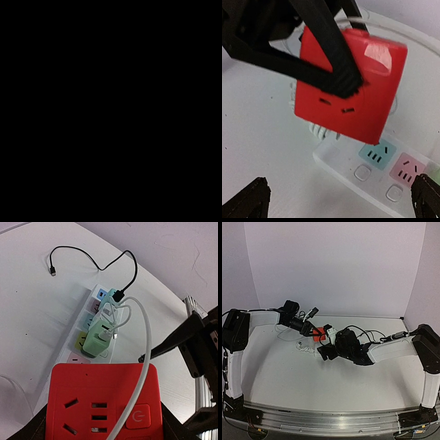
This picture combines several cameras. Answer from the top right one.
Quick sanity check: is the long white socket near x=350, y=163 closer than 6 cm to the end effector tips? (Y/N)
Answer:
N.
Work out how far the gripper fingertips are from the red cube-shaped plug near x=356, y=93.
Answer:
5.5 cm.
